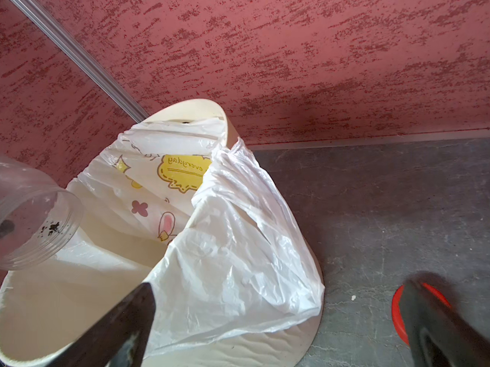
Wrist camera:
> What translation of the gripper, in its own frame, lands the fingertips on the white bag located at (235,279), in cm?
left: 3.1 centimetres, down: 7.5 centimetres, forward: 6.8 centimetres
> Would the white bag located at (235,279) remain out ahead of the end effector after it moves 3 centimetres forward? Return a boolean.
true
